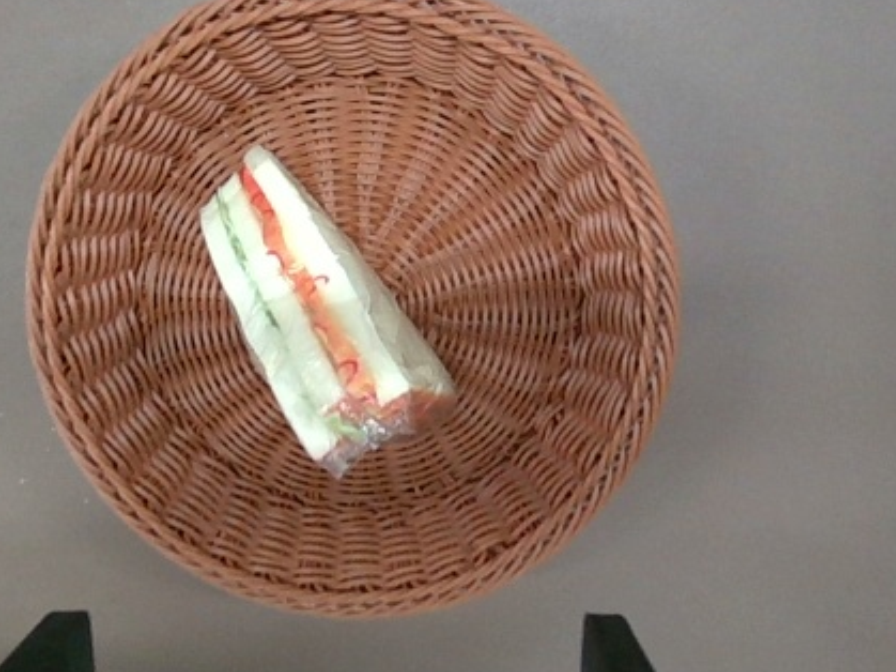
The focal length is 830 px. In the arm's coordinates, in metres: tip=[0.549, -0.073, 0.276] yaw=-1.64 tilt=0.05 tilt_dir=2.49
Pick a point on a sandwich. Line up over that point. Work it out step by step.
Sandwich: at (321, 324)
Where the gripper would land: (381, 423)
Gap right in the image ≈ -0.023 m
Gap up in the image ≈ 0.032 m
Image right, in the arm's axes = (cos(yaw), sin(yaw)) = (cos(-1.64), sin(-1.64)) = (-0.069, -0.998)
Image up, in the arm's axes = (-sin(yaw), cos(yaw)) = (0.998, -0.069)
Move = gap right × image right + gap up × image up = -0.023 × (-0.069, -0.998) + 0.032 × (0.998, -0.069) = (0.034, 0.021) m
Target = tip + move = (0.549, -0.073) + (0.034, 0.021) = (0.583, -0.052) m
Length of the move = √(0.034² + 0.021²) = 0.040 m
Already lined up (within 0.02 m)? 0.040 ≥ 0.02, so no
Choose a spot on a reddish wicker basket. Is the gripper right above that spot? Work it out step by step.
Reddish wicker basket: at (122, 157)
Where the gripper would land: (381, 423)
Gap right in the image ≈ -0.119 m
Gap up in the image ≈ 0.097 m
Image right, in the arm's axes = (cos(yaw), sin(yaw)) = (cos(-1.64), sin(-1.64)) = (-0.069, -0.998)
Image up, in the arm's axes = (-sin(yaw), cos(yaw)) = (0.998, -0.069)
Move = gap right × image right + gap up × image up = -0.119 × (-0.069, -0.998) + 0.097 × (0.998, -0.069) = (0.105, 0.112) m
Target = tip + move = (0.549, -0.073) + (0.105, 0.112) = (0.654, 0.039) m
Length of the move = √(0.105² + 0.112²) = 0.154 m
Lined up (within 0.02 m)? 0.154 ≥ 0.02, so no
